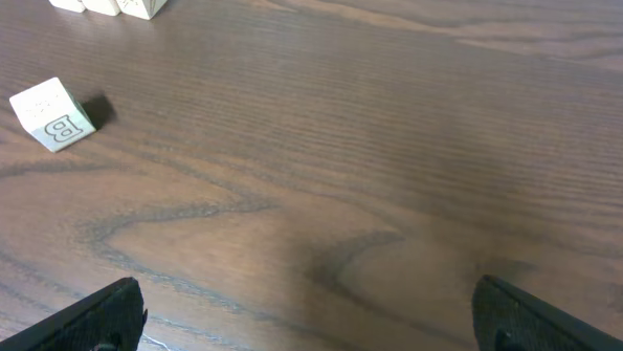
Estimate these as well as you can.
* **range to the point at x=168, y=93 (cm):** 25
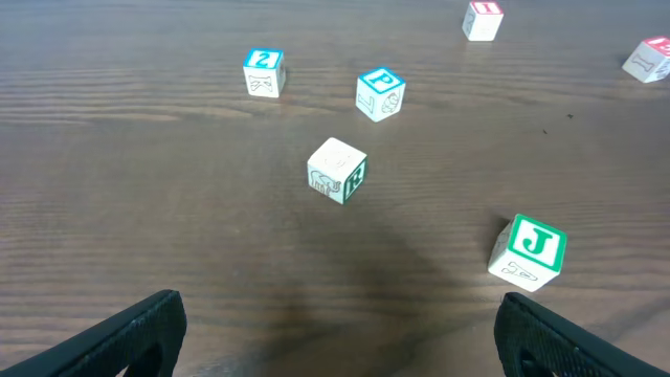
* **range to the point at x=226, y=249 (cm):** 22
